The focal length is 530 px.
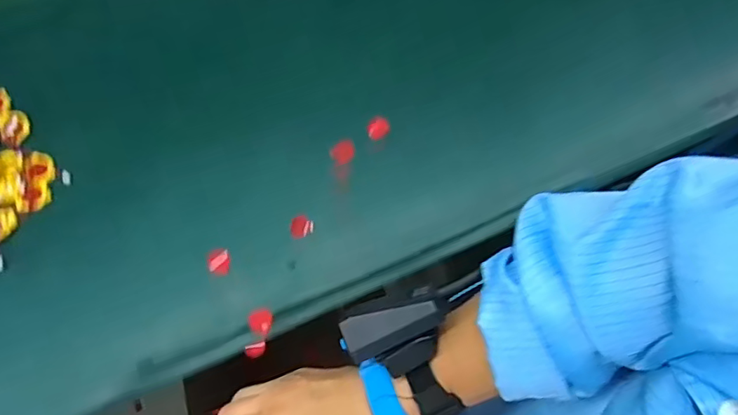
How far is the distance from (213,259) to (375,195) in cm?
12.6

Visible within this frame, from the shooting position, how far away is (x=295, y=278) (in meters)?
0.39

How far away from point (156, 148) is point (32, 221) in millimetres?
102

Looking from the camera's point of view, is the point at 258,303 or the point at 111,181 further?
the point at 111,181

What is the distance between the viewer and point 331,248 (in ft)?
1.28

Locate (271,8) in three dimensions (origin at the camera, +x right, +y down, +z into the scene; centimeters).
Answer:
(-8.4, -17.2, 46.3)

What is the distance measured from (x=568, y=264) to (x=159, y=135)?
1.082ft

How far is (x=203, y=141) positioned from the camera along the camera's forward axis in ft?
1.44

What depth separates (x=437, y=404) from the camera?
1.097ft

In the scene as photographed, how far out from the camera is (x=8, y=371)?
0.40 meters

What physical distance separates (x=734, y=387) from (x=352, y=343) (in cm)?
20.9

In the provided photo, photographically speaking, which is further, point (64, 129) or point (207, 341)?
point (64, 129)

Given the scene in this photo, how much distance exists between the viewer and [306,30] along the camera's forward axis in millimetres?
458

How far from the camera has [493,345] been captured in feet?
1.02

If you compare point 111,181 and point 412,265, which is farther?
point 111,181

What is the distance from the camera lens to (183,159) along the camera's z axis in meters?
0.43

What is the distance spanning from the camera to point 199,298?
39.0 centimetres

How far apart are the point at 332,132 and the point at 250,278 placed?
13.0 cm

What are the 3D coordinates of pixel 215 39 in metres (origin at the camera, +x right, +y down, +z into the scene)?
(-0.130, -0.143, 0.460)

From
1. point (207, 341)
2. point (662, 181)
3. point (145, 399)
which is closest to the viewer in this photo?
point (662, 181)

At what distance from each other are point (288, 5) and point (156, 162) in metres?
0.17

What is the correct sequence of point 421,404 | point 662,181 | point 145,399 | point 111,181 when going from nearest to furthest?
point 662,181
point 421,404
point 111,181
point 145,399

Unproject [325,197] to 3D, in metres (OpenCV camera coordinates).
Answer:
(-0.033, -0.008, 0.406)
